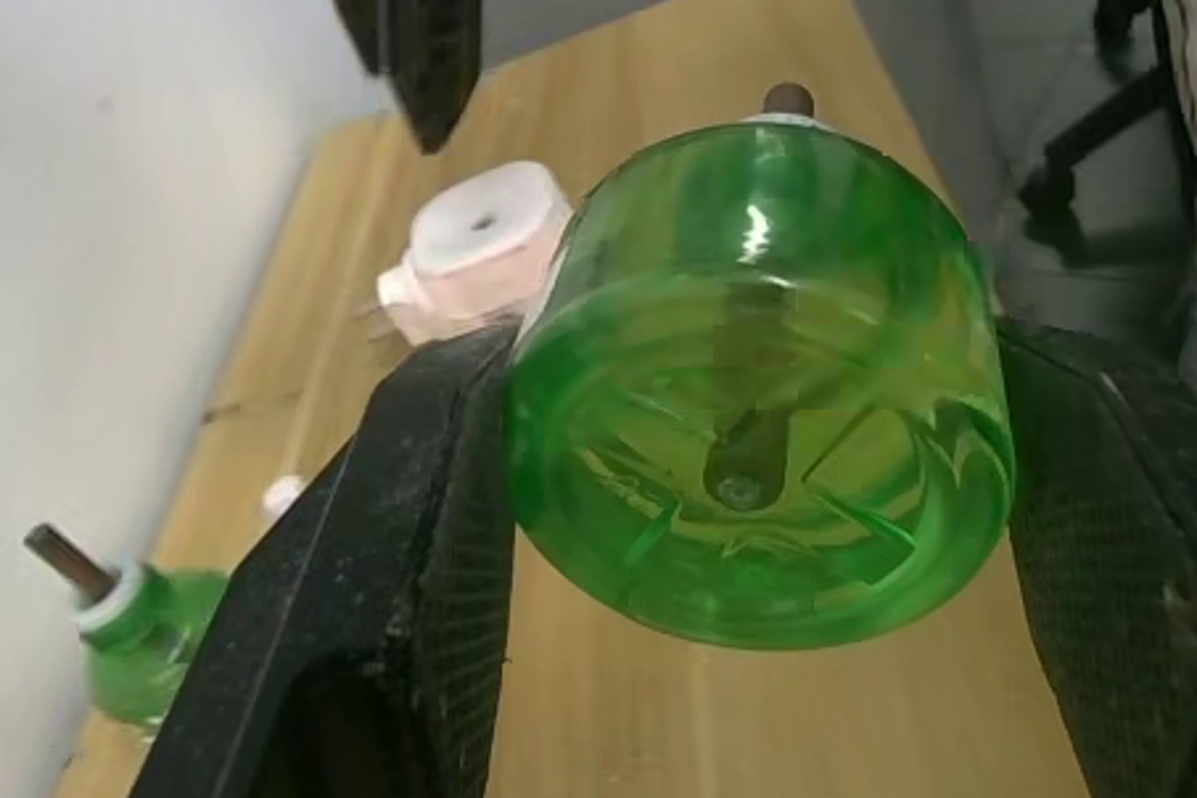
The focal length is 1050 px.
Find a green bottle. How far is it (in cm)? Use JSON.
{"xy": [751, 376], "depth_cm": 8.2}
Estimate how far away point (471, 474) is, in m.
0.075
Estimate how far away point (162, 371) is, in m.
0.398
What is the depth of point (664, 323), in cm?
8.0
